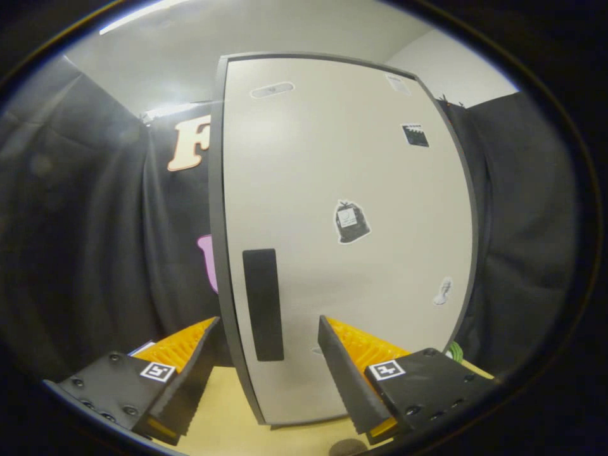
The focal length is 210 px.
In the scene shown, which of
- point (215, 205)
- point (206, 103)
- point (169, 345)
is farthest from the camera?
point (206, 103)

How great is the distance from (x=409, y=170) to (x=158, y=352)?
0.966 feet

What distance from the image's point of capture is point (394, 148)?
0.217 metres

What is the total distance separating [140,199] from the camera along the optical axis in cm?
64.4

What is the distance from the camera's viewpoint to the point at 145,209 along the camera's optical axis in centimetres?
64.2

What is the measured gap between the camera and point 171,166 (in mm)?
695

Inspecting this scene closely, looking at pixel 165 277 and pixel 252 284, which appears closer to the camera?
pixel 252 284

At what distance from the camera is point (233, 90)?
19.7cm

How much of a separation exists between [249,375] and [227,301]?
12.2cm

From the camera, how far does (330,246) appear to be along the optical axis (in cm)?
20.5

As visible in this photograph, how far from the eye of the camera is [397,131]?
0.219m

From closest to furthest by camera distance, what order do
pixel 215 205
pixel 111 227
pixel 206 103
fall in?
pixel 215 205 → pixel 111 227 → pixel 206 103

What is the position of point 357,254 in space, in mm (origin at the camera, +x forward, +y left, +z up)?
(209, -56, -31)

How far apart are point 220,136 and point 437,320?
1.281 ft

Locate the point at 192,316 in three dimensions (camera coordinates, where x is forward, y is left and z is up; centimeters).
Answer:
(61.7, 39.9, -37.7)

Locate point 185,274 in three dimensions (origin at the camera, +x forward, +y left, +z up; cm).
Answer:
(63.5, 41.9, -19.0)

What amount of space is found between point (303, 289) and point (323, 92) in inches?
10.56

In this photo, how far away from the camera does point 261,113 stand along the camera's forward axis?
0.200 m

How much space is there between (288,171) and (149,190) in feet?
2.493

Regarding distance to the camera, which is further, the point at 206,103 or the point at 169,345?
the point at 206,103

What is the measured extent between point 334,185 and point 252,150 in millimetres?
94

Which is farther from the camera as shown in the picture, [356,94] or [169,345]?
[356,94]

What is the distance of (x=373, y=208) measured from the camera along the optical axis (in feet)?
0.695
